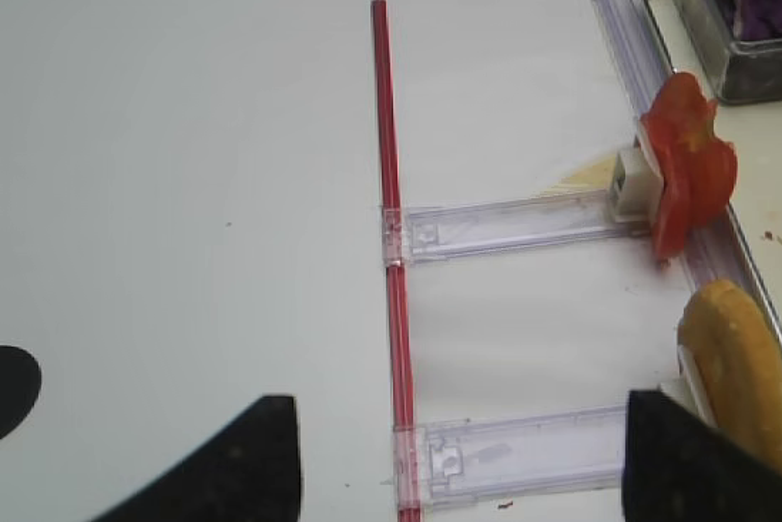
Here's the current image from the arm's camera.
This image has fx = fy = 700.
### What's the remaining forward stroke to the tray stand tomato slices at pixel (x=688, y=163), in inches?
10.1 inches

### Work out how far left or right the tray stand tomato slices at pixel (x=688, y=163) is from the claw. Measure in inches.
right 4.8 inches

